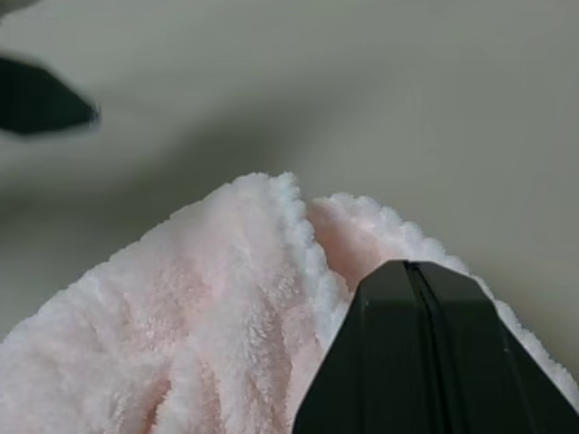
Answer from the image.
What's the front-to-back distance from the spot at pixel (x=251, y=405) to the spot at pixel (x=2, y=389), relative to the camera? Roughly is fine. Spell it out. Three centimetres
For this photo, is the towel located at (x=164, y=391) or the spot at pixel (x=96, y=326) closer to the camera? The towel located at (x=164, y=391)
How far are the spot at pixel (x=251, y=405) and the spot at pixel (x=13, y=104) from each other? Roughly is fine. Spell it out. Sixteen centimetres
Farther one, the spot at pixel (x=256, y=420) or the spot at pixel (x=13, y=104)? The spot at pixel (x=13, y=104)
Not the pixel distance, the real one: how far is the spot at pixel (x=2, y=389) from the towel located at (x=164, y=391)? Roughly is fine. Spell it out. Four centimetres
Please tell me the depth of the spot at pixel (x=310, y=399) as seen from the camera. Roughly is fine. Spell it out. Seven centimetres
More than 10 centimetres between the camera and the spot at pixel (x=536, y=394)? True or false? False
